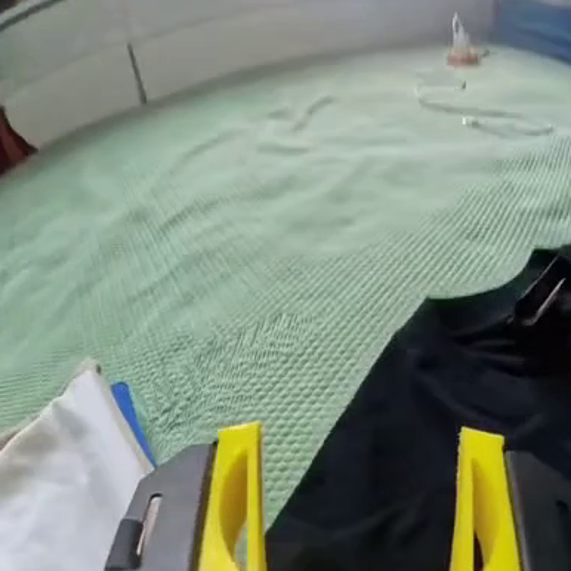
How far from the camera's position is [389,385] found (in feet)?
0.930

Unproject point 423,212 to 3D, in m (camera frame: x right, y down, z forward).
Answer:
(0.160, -0.095, 0.496)

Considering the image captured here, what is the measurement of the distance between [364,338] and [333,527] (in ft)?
0.559

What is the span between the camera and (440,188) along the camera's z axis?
541 millimetres

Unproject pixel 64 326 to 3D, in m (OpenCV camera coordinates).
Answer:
(-0.269, 0.030, 0.486)

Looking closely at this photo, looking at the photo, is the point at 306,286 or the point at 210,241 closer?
the point at 306,286

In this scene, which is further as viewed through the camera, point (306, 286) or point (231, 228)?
point (231, 228)

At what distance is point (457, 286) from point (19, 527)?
407 mm

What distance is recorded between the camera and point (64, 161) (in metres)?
1.086

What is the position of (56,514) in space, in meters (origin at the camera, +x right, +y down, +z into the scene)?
(-0.148, 0.123, 0.212)

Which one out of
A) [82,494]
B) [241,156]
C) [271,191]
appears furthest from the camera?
[241,156]

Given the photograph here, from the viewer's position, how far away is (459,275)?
394 mm

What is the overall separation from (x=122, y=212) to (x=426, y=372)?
56.9 cm

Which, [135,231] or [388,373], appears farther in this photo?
[135,231]

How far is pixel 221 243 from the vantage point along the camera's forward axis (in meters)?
0.512

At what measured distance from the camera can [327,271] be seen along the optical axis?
0.427 metres

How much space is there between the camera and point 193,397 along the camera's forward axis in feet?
1.105

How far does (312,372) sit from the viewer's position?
1.073ft

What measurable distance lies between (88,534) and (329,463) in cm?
15.4

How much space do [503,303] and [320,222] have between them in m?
0.241

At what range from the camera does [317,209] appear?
533mm

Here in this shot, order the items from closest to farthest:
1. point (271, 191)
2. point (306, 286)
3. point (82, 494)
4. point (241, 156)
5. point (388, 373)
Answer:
1. point (82, 494)
2. point (388, 373)
3. point (306, 286)
4. point (271, 191)
5. point (241, 156)

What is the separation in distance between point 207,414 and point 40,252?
1.745 feet
